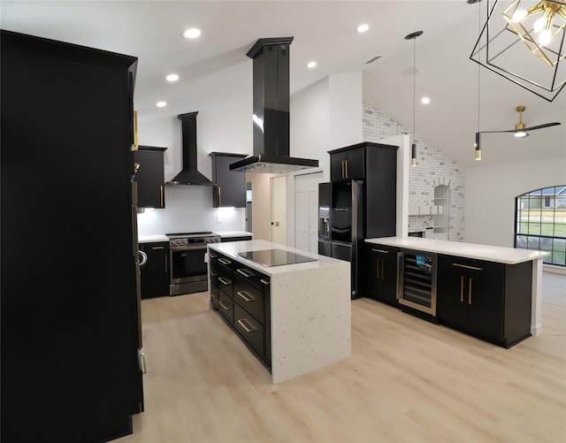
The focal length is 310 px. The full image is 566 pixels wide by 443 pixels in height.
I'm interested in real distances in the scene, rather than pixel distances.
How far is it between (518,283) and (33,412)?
3.99 metres

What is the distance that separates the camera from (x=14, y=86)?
157 centimetres

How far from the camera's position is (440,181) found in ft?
25.1

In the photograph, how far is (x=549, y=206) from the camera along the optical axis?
6676mm

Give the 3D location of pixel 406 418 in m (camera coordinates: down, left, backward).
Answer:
(1.31, -0.82, -2.05)

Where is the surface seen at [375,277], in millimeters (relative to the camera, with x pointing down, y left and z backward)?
(805, -1335, -4461)

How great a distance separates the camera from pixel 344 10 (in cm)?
291

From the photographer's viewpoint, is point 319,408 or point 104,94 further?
point 319,408

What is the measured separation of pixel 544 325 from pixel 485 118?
4.07 meters

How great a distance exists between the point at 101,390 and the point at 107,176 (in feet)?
4.17

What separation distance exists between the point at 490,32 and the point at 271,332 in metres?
5.06

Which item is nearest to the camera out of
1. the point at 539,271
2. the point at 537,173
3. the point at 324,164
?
the point at 539,271

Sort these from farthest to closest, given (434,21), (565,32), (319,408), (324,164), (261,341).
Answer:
(324,164) > (434,21) > (261,341) > (319,408) > (565,32)

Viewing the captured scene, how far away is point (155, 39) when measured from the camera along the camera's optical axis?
248 centimetres

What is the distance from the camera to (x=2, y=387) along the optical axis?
5.22 feet

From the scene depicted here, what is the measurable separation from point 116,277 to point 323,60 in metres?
3.90

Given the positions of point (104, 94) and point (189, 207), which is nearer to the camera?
point (104, 94)

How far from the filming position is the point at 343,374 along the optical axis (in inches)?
102

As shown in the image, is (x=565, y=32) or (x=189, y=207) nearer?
(x=565, y=32)

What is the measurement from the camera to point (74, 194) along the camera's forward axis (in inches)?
68.2

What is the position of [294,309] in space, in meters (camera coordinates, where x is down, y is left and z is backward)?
(0.73, -0.09, -2.55)

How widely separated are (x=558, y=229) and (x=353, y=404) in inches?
278

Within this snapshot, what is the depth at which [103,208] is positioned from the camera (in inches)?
71.1
